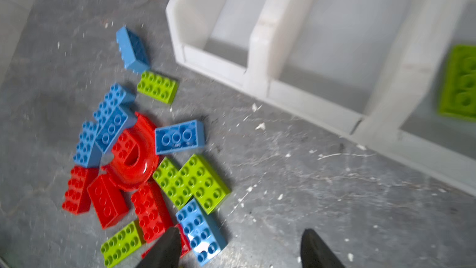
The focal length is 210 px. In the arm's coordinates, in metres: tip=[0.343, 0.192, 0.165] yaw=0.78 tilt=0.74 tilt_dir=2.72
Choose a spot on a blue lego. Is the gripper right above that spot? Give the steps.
Blue lego: pixel (199, 226)
Where the gripper would land: (281, 194)
Gap right in the image ≈ -0.095 m
Gap up in the image ≈ -0.035 m
Image right, in the arm's axes = (cos(yaw), sin(yaw)) = (cos(0.78), sin(0.78)) = (0.711, 0.703)
Image up, in the arm's axes = (-sin(yaw), cos(yaw)) = (-0.703, 0.711)
Move = gap right × image right + gap up × image up = -0.095 × (0.711, 0.703) + (-0.035) × (-0.703, 0.711) = (-0.043, -0.092) m
Target = tip + move = (0.343, 0.192) + (-0.043, -0.092) = (0.300, 0.100) m
Distance to move = √((-0.043)² + (-0.092)²) = 0.102 m
Lined up (within 0.02 m)? 0.102 ≥ 0.02, so no
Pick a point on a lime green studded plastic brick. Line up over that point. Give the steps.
Lime green studded plastic brick: pixel (472, 61)
Where the gripper would land: (281, 194)
Gap right in the image ≈ 0.179 m
Gap up in the image ≈ 0.117 m
Image right, in the arm's axes = (cos(yaw), sin(yaw)) = (cos(0.78), sin(0.78)) = (0.711, 0.703)
Image up, in the arm's axes = (-sin(yaw), cos(yaw)) = (-0.703, 0.711)
Move = gap right × image right + gap up × image up = 0.179 × (0.711, 0.703) + 0.117 × (-0.703, 0.711) = (0.045, 0.209) m
Target = tip + move = (0.343, 0.192) + (0.045, 0.209) = (0.388, 0.401) m
Distance to move = √(0.045² + 0.209²) = 0.214 m
Lined up already (within 0.02 m)? 0.214 ≥ 0.02, so no
